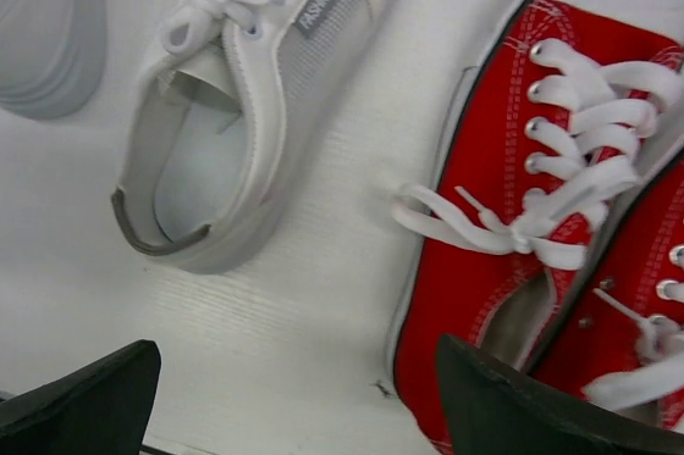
Query: Counting sideways only, which of the white sneaker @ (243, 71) or the red shoe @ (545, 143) sits farther from the left side of the frame?
Result: the red shoe
Query: I want to add a text label beside the red shoe on its side away from the gripper. Should it go to the right or left of the red shoe?
Result: right
